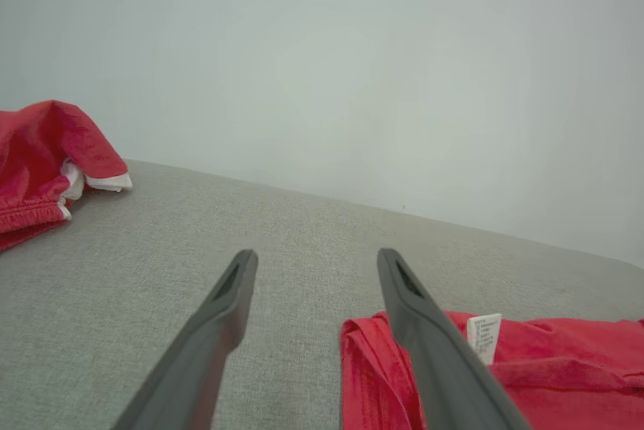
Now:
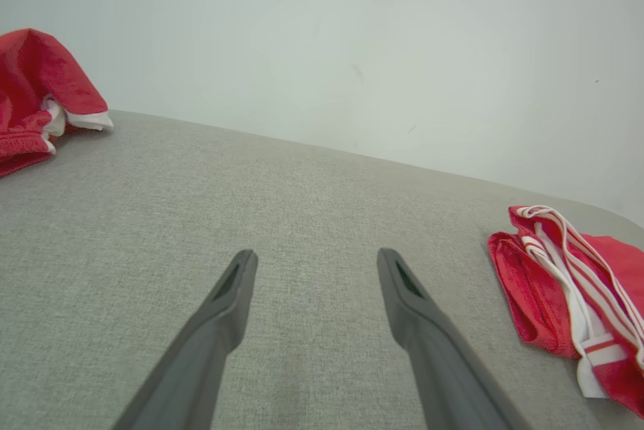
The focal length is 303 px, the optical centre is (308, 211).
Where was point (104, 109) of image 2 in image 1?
[124, 171]
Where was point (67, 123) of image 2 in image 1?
[86, 186]
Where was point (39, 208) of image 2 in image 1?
[48, 288]
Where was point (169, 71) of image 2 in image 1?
[191, 118]
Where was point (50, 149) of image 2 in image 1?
[66, 216]
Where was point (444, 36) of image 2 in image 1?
[464, 87]
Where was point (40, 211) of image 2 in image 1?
[48, 292]
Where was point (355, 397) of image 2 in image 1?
out of view
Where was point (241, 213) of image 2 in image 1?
[258, 293]
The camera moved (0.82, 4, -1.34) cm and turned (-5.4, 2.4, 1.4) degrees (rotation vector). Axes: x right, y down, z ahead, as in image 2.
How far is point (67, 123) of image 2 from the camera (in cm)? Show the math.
Match in image 1: (86, 186)
Lens distortion: too large to triangulate
Depth: about 29.5 cm
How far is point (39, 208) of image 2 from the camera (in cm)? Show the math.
Match in image 1: (48, 288)
Lens distortion: too large to triangulate
Depth: about 20.9 cm
